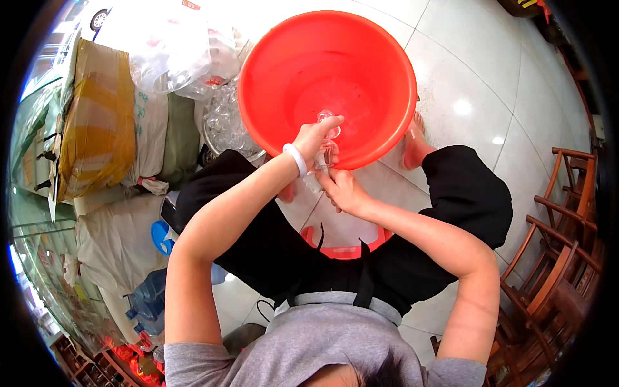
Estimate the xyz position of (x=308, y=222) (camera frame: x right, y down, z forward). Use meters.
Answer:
(0.000, 0.111, 0.760)

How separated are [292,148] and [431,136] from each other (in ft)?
1.884

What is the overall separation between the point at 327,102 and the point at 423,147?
0.341 meters

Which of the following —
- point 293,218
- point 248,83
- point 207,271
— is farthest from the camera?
point 293,218

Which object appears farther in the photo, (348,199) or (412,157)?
(412,157)

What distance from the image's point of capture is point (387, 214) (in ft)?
0.906

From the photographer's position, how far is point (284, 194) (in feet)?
2.165

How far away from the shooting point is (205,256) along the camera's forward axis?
0.233 meters

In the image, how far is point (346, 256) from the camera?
0.519 m

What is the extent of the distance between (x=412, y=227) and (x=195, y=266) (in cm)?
30.5

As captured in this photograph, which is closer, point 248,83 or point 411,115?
point 411,115

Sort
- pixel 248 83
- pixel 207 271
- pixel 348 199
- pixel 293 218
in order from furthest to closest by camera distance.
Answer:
pixel 293 218 > pixel 248 83 > pixel 348 199 > pixel 207 271

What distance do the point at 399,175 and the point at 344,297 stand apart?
493mm

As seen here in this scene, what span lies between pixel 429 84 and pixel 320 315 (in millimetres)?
776

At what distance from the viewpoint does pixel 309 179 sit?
352mm

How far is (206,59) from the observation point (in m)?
0.446

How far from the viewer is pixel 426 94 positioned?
0.551 meters

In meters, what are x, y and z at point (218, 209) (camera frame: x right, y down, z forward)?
(-0.123, 0.021, 0.252)

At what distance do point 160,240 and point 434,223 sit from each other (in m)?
0.666

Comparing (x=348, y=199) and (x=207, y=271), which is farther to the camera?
(x=348, y=199)

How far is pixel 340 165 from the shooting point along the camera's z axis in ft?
1.183

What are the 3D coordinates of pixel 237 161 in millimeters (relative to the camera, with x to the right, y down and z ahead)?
(-196, -91, 521)

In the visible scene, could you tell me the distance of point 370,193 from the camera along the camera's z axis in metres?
0.699
